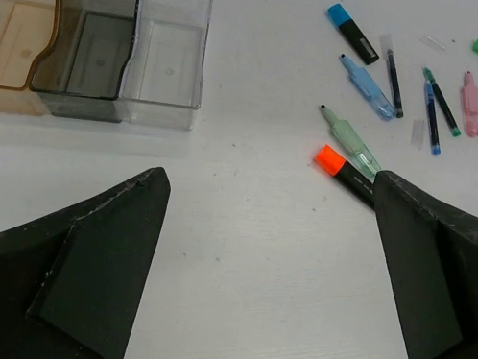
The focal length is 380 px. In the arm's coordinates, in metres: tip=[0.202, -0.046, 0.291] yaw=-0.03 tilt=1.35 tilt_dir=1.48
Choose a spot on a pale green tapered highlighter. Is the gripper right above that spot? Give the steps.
Pale green tapered highlighter: pixel (359, 155)
Going straight down, the gripper lands at: (201, 265)
Error right in the picture ~ 0.183 m
Error up in the picture ~ 0.141 m
Picture right, in the arm's axes = (cos(yaw), sin(yaw)) = (cos(-0.03), sin(-0.03)) = (1.000, -0.030)
Picture up, in the arm's axes = (-sin(yaw), cos(yaw)) = (0.030, 1.000)
Move = error right * picture right + error up * picture up = 0.183 * (1.000, -0.030) + 0.141 * (0.030, 1.000) = (0.187, 0.136) m
Goal = tip + move = (0.202, -0.046) + (0.187, 0.136) = (0.389, 0.090) m
Distance to move = sqrt(0.187**2 + 0.136**2) = 0.231 m
Lined up (within 0.02 m)? 0.231 >= 0.02, so no
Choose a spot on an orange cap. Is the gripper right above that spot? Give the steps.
Orange cap: pixel (329, 159)
Going straight down, the gripper lands at: (201, 265)
Error right in the picture ~ 0.139 m
Error up in the picture ~ 0.127 m
Picture right, in the arm's axes = (cos(yaw), sin(yaw)) = (cos(-0.03), sin(-0.03)) = (1.000, -0.030)
Picture up, in the arm's axes = (-sin(yaw), cos(yaw)) = (0.030, 1.000)
Move = error right * picture right + error up * picture up = 0.139 * (1.000, -0.030) + 0.127 * (0.030, 1.000) = (0.143, 0.123) m
Goal = tip + move = (0.202, -0.046) + (0.143, 0.123) = (0.345, 0.077) m
Distance to move = sqrt(0.143**2 + 0.123**2) = 0.189 m
Lined up (within 0.02 m)? 0.189 >= 0.02, so no
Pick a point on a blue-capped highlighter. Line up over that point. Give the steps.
Blue-capped highlighter: pixel (361, 79)
Going straight down, the gripper lands at: (201, 265)
Error right in the picture ~ 0.193 m
Error up in the picture ~ 0.255 m
Picture right, in the arm's axes = (cos(yaw), sin(yaw)) = (cos(-0.03), sin(-0.03)) = (1.000, -0.030)
Picture up, in the arm's axes = (-sin(yaw), cos(yaw)) = (0.030, 1.000)
Move = error right * picture right + error up * picture up = 0.193 * (1.000, -0.030) + 0.255 * (0.030, 1.000) = (0.201, 0.249) m
Goal = tip + move = (0.202, -0.046) + (0.201, 0.249) = (0.403, 0.203) m
Distance to move = sqrt(0.201**2 + 0.249**2) = 0.320 m
Lined up before the move (within 0.02 m)? 0.320 >= 0.02, so no
